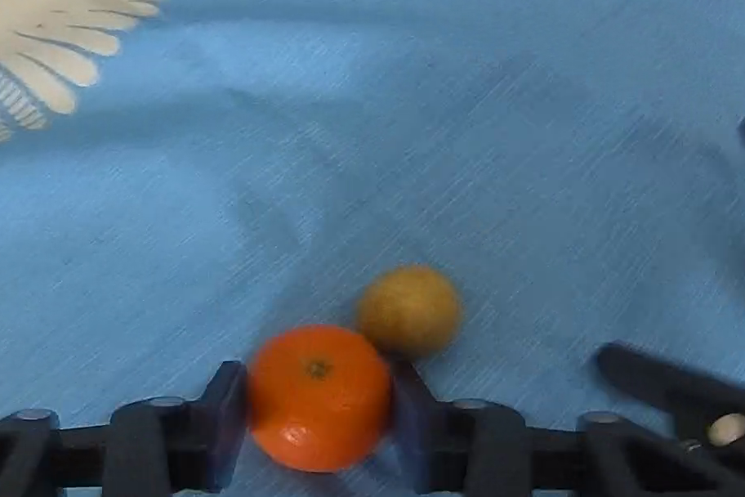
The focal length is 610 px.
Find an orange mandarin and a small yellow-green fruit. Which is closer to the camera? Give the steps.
Orange mandarin: at (319, 396), depth ≈ 12.7 cm
Small yellow-green fruit: at (408, 310), depth ≈ 15.3 cm
Compare the depths: 12.7 < 15.3
Closer to the camera: orange mandarin
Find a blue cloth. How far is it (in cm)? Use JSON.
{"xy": [419, 91], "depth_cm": 20.8}
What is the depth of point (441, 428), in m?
0.102
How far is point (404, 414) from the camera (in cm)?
11.6
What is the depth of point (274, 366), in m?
0.134
